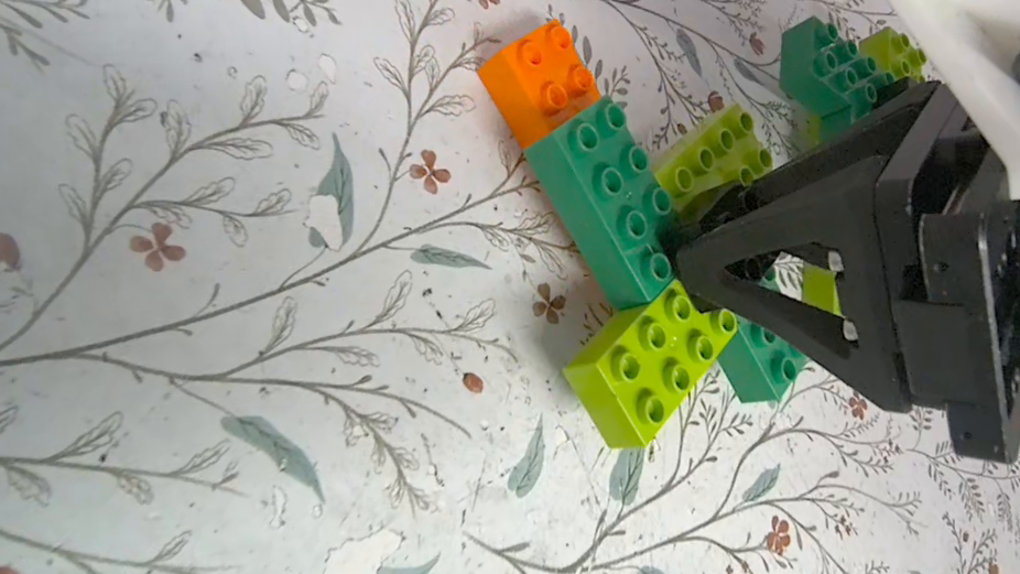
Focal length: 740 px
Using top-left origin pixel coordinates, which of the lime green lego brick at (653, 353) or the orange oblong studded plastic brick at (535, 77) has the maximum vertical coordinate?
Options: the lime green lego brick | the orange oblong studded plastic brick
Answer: the lime green lego brick
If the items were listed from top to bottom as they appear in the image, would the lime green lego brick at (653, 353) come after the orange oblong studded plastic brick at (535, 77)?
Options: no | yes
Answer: yes
